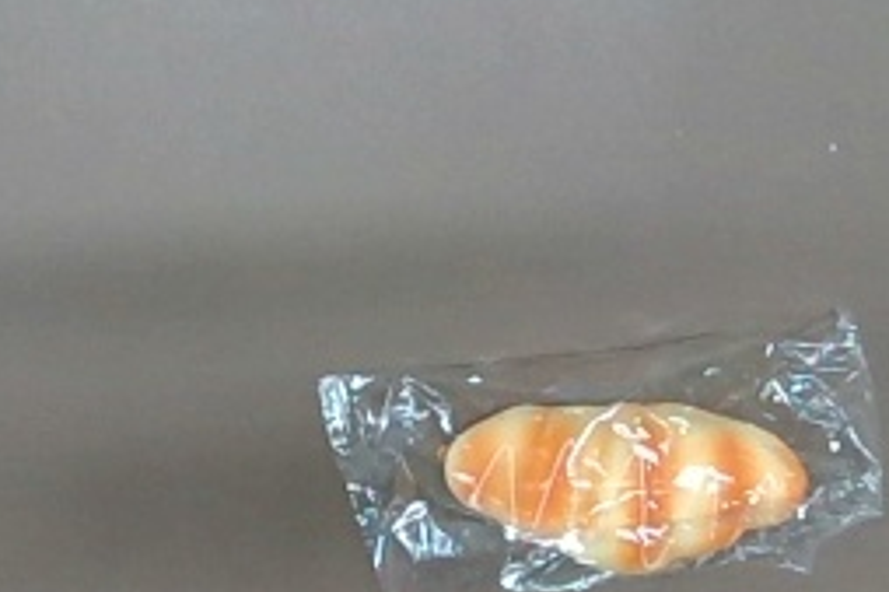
Measured across, the wrapped bread roll comes to 6.1 cm.
The object referred to as the wrapped bread roll is roughly 13.1 cm long.
The depth at the wrapped bread roll is 48.2 cm.
